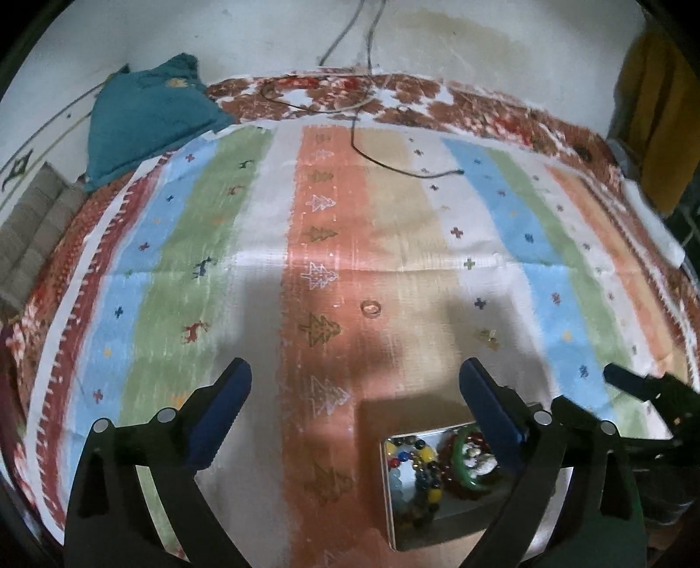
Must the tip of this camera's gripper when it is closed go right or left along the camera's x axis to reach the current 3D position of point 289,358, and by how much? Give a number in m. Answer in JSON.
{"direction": "left", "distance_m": 0.060}

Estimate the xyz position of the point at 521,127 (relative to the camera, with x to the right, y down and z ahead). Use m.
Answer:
(0.547, -0.527, 0.638)

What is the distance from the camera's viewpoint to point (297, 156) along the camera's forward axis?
0.431 meters

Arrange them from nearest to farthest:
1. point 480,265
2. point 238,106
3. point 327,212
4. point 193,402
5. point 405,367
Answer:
point 193,402, point 405,367, point 480,265, point 327,212, point 238,106

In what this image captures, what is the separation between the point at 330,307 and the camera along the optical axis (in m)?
0.275

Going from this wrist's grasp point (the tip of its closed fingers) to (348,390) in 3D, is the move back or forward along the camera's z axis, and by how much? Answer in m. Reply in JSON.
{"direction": "forward", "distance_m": 0.096}

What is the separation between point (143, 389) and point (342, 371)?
0.212m

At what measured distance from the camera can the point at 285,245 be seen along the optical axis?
1.028 feet

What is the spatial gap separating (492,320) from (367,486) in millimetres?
223

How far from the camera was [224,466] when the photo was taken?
0.566 feet

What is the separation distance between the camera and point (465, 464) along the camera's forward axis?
17.8cm

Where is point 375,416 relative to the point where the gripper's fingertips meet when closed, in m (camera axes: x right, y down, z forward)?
(0.018, 0.078, 0.087)

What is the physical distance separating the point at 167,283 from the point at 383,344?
0.265m

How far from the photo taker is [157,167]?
400 mm

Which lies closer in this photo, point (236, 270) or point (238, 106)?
point (236, 270)

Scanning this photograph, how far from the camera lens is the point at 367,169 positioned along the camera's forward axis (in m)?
0.422

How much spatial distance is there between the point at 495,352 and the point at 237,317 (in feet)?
0.906

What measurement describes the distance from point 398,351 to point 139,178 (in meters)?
0.576

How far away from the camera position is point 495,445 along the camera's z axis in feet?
0.230

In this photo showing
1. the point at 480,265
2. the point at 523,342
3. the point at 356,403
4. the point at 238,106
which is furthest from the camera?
the point at 238,106

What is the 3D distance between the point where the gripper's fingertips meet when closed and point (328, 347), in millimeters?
123

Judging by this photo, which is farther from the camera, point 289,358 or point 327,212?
point 327,212

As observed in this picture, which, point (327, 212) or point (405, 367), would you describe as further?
point (327, 212)

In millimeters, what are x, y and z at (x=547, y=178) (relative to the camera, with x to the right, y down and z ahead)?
(500, -284, 521)

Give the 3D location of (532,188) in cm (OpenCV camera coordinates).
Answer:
(39.8, -22.5, 47.5)

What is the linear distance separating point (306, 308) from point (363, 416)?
12.1 cm

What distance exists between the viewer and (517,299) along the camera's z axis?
11.72 inches
